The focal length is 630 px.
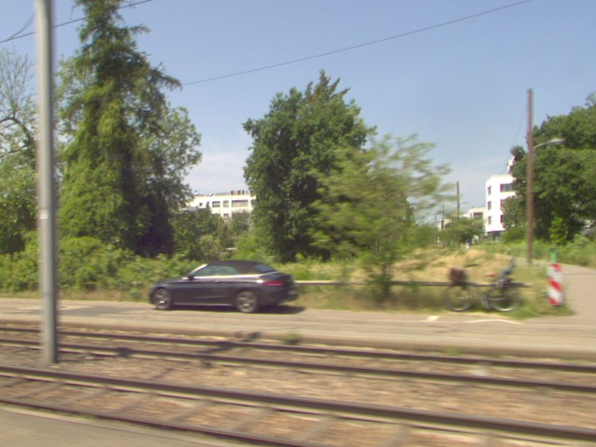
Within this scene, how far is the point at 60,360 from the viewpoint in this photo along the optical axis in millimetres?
9104

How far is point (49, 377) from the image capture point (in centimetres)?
780

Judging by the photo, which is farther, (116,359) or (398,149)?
(398,149)

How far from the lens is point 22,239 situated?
33257 millimetres

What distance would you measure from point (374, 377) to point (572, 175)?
2754 inches

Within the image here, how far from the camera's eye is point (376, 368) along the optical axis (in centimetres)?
942

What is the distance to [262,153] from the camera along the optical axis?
169ft

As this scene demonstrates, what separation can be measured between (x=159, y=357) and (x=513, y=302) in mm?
11528

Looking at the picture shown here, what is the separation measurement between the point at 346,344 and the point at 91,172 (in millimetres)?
25158

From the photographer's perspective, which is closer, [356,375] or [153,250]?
[356,375]

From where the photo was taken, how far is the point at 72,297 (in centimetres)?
2207

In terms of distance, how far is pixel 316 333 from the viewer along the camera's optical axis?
466 inches

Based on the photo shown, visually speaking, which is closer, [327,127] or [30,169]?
[30,169]

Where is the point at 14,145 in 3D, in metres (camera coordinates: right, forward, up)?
(-18.02, 38.18, 4.87)

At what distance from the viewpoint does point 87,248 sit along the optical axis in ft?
90.8

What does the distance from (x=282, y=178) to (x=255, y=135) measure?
4.12 meters

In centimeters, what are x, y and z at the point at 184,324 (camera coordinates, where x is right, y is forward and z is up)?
(-237, 1307, -204)

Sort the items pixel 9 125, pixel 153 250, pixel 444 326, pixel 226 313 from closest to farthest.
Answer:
pixel 444 326 < pixel 226 313 < pixel 153 250 < pixel 9 125

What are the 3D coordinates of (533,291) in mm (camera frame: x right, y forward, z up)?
(6317, 18911, -1831)

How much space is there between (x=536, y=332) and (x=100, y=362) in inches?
342

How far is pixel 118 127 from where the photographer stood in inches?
1292

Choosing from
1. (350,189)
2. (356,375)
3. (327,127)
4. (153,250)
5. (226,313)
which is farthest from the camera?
(327,127)

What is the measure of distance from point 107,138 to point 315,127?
22.6 meters
